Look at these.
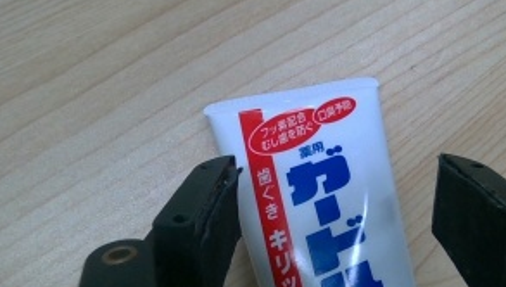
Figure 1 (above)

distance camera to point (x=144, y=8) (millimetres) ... 145
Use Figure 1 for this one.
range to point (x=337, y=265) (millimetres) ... 104
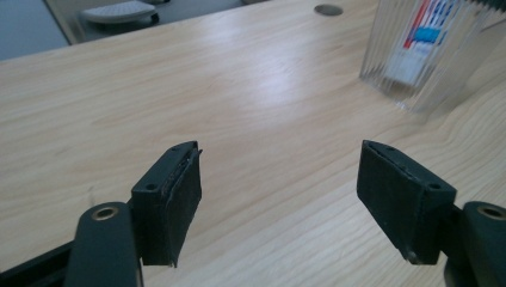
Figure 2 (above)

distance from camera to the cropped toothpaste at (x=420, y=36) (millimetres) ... 228
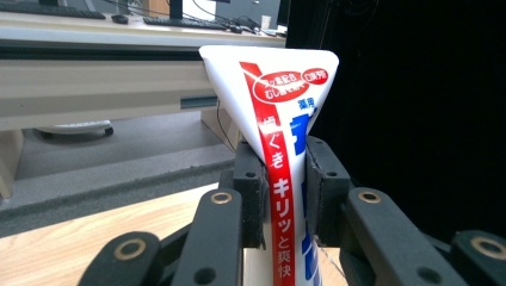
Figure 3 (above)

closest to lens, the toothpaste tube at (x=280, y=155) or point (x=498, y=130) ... toothpaste tube at (x=280, y=155)
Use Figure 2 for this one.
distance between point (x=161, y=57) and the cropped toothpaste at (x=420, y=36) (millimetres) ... 295
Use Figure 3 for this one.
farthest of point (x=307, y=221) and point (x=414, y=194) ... point (x=414, y=194)
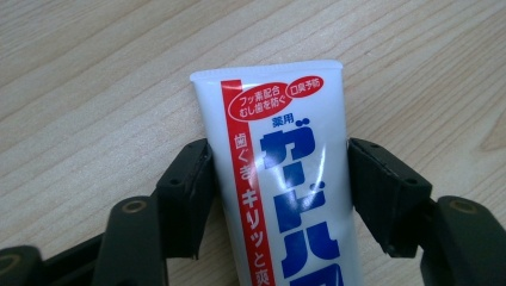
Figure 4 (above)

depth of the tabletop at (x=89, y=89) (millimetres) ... 105
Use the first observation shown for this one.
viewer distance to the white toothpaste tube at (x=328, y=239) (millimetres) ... 107
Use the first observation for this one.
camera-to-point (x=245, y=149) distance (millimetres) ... 120
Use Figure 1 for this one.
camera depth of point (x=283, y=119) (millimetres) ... 123
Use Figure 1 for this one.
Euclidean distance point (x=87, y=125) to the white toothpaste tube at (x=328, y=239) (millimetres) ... 92
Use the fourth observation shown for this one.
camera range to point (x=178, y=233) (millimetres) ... 69
